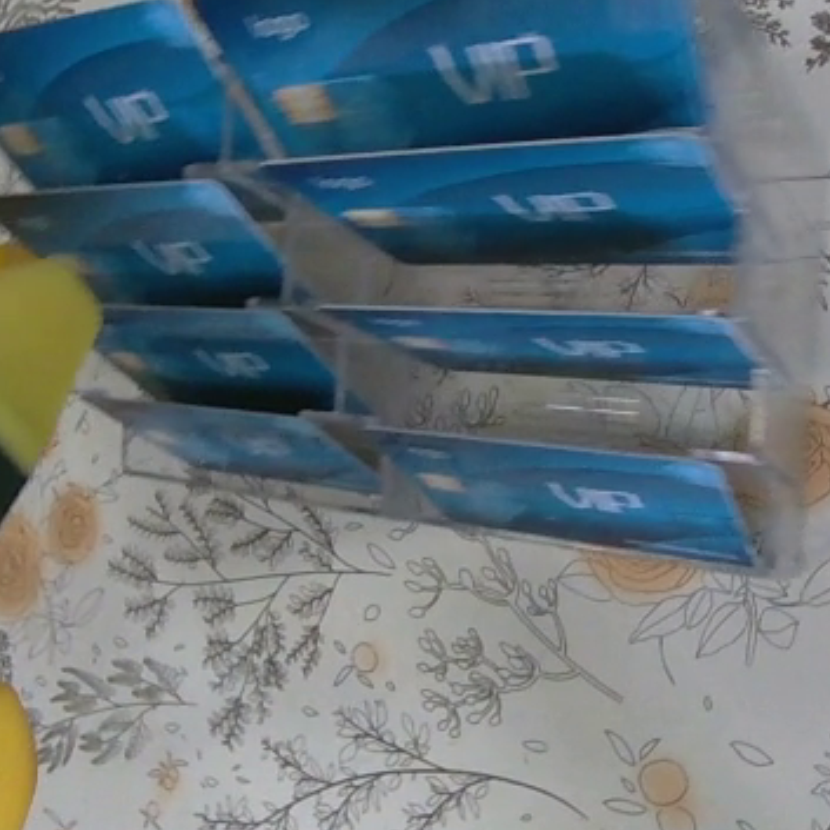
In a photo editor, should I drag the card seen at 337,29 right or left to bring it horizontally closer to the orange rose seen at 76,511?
left
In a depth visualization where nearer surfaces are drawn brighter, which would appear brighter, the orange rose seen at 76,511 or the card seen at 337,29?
the card
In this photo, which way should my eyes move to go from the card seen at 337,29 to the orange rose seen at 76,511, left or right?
left
